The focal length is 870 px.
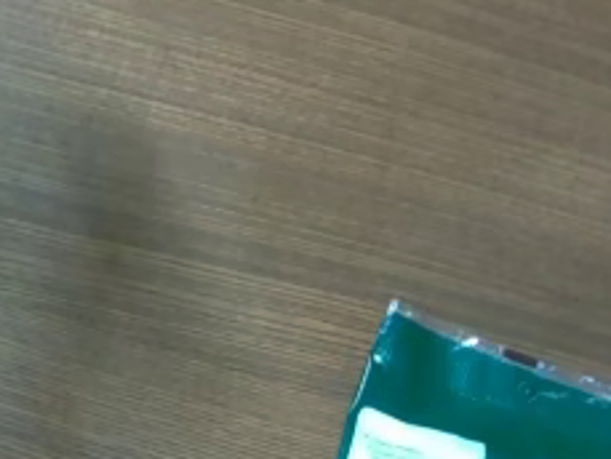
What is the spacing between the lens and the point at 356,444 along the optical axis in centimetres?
34.1

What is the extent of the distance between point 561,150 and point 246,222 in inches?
6.10

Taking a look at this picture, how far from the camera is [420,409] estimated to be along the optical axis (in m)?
0.35

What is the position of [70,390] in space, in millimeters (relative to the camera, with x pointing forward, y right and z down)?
(332, -93, 64)

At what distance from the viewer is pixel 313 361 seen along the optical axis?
35.7 centimetres

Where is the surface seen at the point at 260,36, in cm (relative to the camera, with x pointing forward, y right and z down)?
(40.4, -2.2, -8.9)

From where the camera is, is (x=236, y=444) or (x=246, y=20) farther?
(x=246, y=20)

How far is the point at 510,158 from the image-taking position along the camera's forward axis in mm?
409

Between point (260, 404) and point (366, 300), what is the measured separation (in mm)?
65

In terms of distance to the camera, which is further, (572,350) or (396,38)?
(396,38)

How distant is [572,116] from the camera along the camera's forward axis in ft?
1.39

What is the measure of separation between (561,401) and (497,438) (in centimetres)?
3.5

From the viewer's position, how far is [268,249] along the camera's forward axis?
1.213 ft

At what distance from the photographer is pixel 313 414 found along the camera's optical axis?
13.77 inches

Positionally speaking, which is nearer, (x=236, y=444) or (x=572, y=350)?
(x=236, y=444)

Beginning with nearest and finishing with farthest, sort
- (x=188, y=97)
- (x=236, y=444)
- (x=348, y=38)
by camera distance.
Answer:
(x=236, y=444) → (x=188, y=97) → (x=348, y=38)

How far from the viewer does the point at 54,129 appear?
1.205ft

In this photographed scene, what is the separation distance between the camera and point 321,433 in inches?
13.69

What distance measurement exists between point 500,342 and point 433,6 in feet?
0.54

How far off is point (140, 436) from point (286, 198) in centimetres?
11.9

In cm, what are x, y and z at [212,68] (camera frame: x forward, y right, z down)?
(39.3, -4.3, -7.2)

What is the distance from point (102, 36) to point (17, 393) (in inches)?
6.43

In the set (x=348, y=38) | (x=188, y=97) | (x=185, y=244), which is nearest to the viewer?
(x=185, y=244)
